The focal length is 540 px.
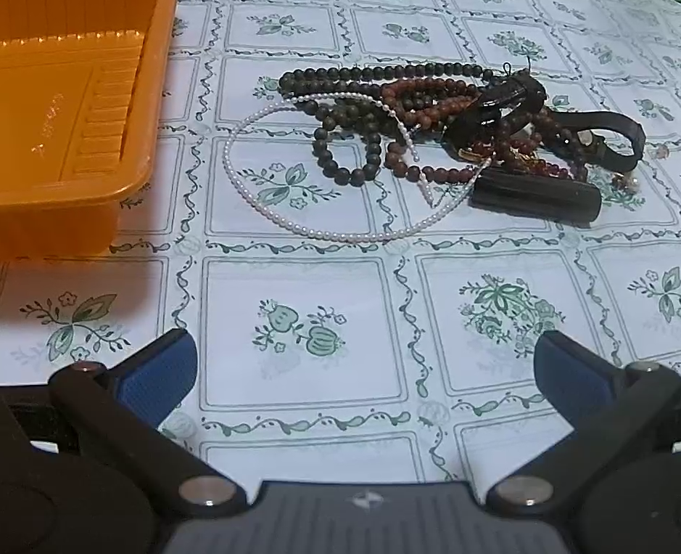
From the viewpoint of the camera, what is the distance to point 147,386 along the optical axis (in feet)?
0.38

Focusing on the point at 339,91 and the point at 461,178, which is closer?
the point at 461,178

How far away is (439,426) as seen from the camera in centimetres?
21.4

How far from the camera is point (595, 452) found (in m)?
0.07

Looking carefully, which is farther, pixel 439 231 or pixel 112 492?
pixel 439 231

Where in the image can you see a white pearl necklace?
[307, 217]

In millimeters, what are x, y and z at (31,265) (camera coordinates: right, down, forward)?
(-148, -1, 229)

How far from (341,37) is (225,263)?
0.746 feet

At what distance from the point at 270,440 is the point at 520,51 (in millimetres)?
372

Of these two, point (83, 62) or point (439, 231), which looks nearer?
point (439, 231)

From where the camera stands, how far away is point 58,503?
5.6cm

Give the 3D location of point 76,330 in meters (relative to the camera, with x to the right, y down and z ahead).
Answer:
(-0.115, 0.026, 0.216)

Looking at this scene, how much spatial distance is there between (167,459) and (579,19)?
1.822ft

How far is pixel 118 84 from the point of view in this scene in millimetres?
315

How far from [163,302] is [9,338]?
0.245ft

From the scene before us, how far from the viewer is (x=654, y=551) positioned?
0.05 meters

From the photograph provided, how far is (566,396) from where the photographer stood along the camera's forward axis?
121 mm

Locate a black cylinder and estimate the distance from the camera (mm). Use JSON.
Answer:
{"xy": [538, 198], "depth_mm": 284}

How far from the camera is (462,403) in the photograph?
22.1cm
